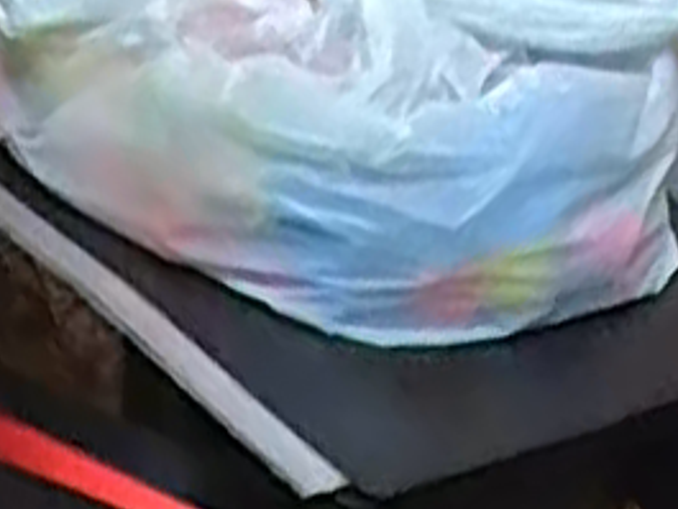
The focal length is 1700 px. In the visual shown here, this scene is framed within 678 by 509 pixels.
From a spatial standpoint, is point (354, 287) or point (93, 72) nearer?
point (354, 287)

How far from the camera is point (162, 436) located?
0.593 metres

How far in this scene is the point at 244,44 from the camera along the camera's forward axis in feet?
1.941

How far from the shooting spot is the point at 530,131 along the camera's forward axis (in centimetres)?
56.9

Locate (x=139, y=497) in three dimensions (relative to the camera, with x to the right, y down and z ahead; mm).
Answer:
(-67, 81, 567)

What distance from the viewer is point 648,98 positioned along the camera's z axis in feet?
1.972

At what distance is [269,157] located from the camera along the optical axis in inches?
21.65

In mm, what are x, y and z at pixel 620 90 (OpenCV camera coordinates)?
(98, -57, 598)

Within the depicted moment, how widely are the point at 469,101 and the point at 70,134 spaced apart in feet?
0.479

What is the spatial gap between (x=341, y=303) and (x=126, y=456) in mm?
106

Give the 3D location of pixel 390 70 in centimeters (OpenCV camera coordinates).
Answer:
(1.7, -6.2, 57.2)

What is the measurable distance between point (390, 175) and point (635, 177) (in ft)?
0.306

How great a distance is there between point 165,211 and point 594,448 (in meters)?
0.192

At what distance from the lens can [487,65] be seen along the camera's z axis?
592mm

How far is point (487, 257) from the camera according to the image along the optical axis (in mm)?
551

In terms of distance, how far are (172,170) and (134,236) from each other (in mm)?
26

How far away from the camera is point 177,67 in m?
0.588

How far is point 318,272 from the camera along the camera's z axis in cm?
54.7

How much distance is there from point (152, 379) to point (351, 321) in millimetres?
70

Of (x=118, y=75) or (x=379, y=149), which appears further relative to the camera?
(x=118, y=75)

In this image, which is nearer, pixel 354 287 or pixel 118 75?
pixel 354 287
